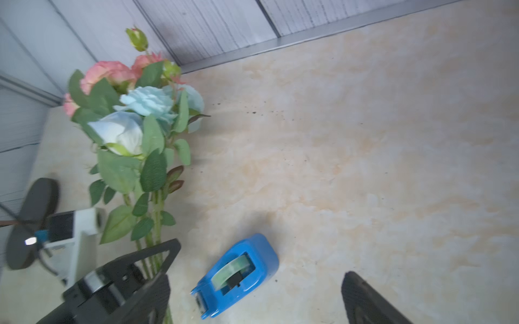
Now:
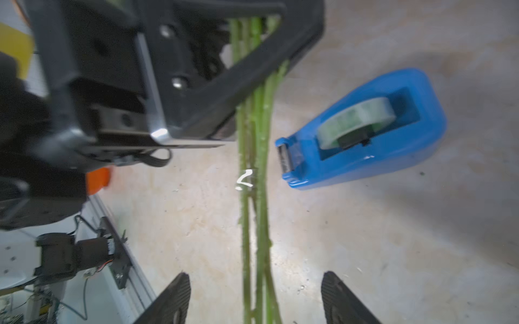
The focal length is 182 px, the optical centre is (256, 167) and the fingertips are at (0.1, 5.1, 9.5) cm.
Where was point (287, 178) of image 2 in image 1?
[204, 316]
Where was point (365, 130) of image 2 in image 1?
[238, 273]
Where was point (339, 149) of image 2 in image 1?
[229, 287]
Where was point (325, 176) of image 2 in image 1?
[227, 306]
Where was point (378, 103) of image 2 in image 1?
[238, 260]
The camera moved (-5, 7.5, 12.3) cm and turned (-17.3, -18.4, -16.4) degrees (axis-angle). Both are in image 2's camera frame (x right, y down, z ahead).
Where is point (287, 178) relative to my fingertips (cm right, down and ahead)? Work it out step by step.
Match in image 1: (204, 316)
Lens distortion: small, but non-square pixels can throw off triangulation
Estimated depth: about 16.0 cm
Right of the camera = (x - centre x) * depth / focal length = (287 - 256) * 16.0 / 182 = 2.7 cm
Down from the camera = (y - centre y) * depth / focal length = (178 - 167) * 16.0 / 182 = 1.0 cm
From the fingertips = (right, down, depth) - fingertips = (2.7, 1.0, 16.0) - (0.1, 5.1, 9.5) = (2.6, -4.1, 6.5) cm
If I closed now, would that point be between the fingertips? no
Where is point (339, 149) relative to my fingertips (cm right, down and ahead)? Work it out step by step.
Match in image 1: (229, 287)
Lens distortion: small
Without the rotation = (229, 287) rotated by (17.3, 18.4, 16.4) degrees = (266, 216)
Parallax in x = 266 - 339 = -73 px
Pixels from centre = 266 - 256 = 10 px
Depth = (focal length * move right - pixels from centre * move ahead) / parallax = (182 * (-5) - 10 * 12.3) / (-73) = (-910 - 123) / (-73) = -1033 / (-73) = 14.2 cm
Right of the camera = (x - centre x) * depth / focal length = (339 - 256) * 14.2 / 182 = 6.5 cm
Down from the camera = (y - centre y) * depth / focal length = (149 - 167) * 14.2 / 182 = -1.4 cm
From the fingertips = (right, down, depth) - fingertips = (6.5, -1.4, 14.2) - (0.1, 5.1, 9.5) = (6.4, -6.5, 4.7) cm
If I closed now, would that point be between the fingertips? no
